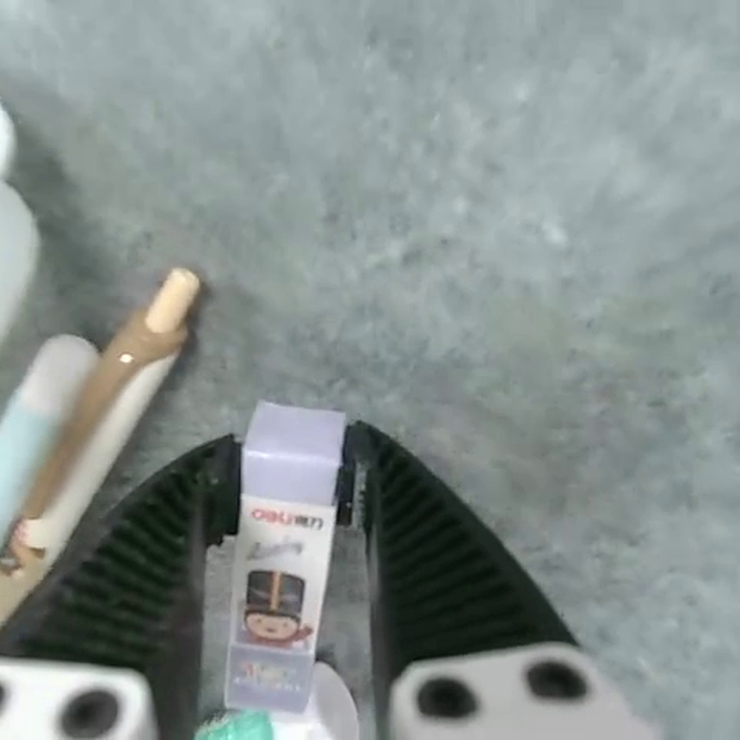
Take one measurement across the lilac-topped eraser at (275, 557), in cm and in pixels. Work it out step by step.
Physical size ~ 1.7 cm
Edge pixels: (235, 554), (331, 562)
Size in pixels = sqrt((331 - 235)**2 + (562 - 554)**2) = 96 px
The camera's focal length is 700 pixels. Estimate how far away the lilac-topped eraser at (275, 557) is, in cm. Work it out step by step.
Depth = focal length * physical size / size in pixels = 700 * 1.7 / 96 = 12.4 cm
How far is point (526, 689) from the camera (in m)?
0.075
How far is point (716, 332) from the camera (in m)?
0.130
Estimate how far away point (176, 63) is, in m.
0.116
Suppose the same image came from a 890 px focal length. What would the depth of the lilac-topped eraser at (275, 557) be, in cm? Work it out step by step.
Depth = focal length * physical size / size in pixels = 890 * 1.7 / 96 = 15.8 cm
